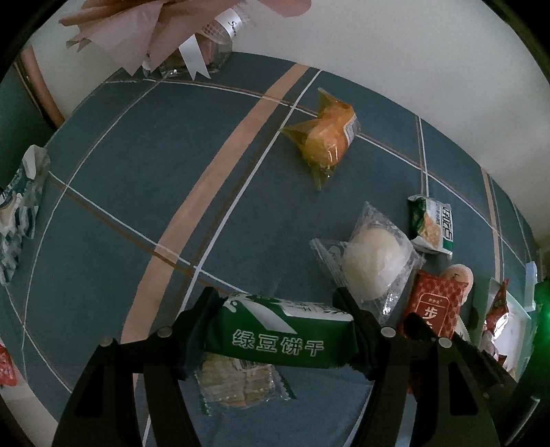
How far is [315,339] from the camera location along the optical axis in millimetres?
81

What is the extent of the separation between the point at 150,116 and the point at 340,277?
29.4cm

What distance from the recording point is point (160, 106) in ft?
0.728

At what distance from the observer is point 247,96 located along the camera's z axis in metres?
0.237

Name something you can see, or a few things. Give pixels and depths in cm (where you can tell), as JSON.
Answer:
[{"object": "blue-white packet", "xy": [21, 203]}, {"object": "green biscuit packet", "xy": [275, 339], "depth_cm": 8.0}, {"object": "clear cracker packet", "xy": [238, 381]}]

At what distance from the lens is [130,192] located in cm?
17.8

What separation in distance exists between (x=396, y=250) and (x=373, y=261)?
0.079 ft

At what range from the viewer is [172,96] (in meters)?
0.230

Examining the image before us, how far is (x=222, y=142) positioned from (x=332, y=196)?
128 mm

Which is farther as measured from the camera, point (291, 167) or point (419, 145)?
point (419, 145)

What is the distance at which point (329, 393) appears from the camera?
139mm

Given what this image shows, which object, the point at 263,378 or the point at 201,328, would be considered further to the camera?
the point at 263,378

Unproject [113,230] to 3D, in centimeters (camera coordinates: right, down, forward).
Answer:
(-15.7, -0.6, 16.3)

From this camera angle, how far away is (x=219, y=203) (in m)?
0.183

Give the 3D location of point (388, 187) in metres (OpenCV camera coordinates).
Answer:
(0.130, -0.055, 0.209)

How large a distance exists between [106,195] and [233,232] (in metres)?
0.155

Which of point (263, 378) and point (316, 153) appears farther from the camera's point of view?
point (316, 153)

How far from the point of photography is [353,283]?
0.458ft
